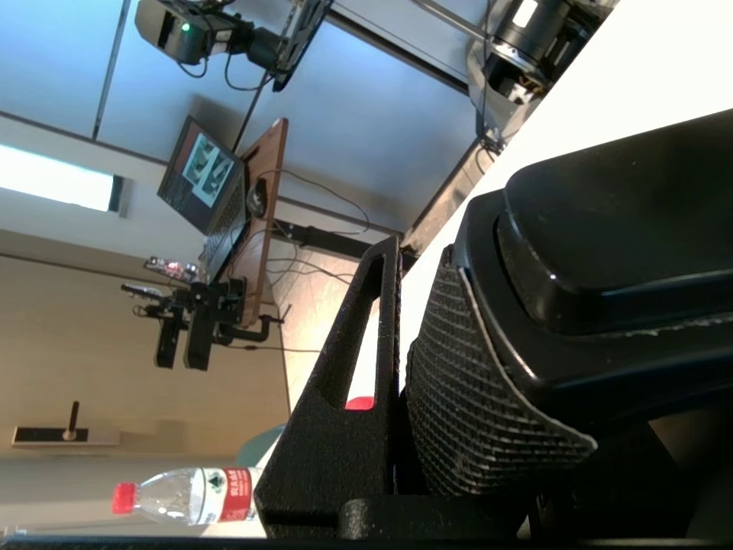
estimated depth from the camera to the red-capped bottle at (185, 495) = 591 mm
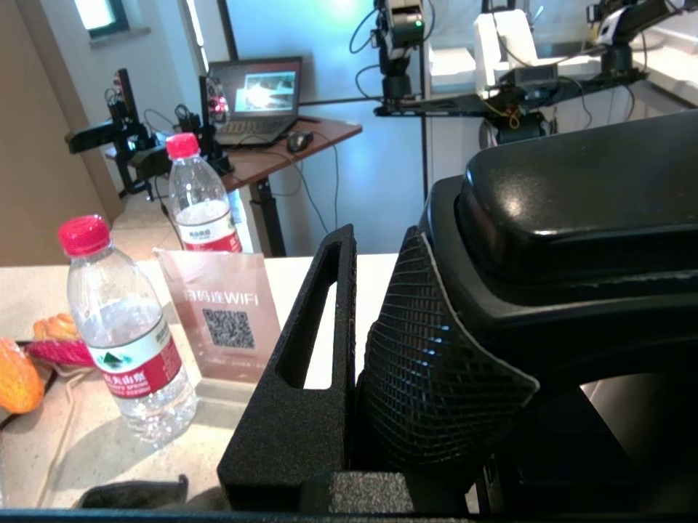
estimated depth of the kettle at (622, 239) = 54 mm
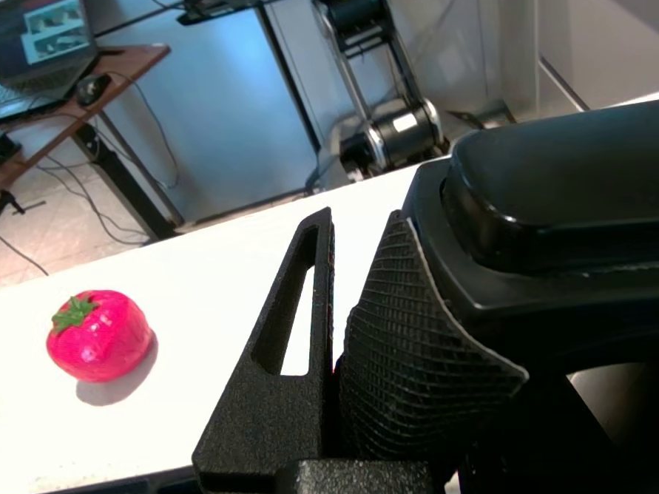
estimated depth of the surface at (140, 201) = 1488 mm
